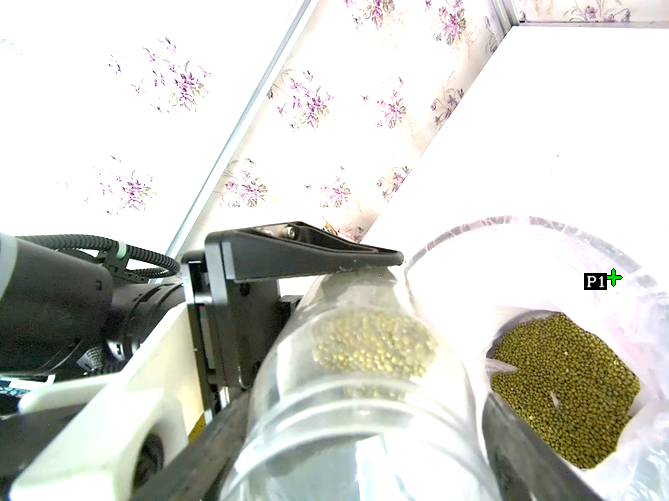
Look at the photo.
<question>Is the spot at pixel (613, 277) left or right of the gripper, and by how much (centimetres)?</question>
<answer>Right 16.3 cm</answer>
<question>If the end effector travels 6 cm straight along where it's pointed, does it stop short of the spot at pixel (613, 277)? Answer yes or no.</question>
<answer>Yes</answer>
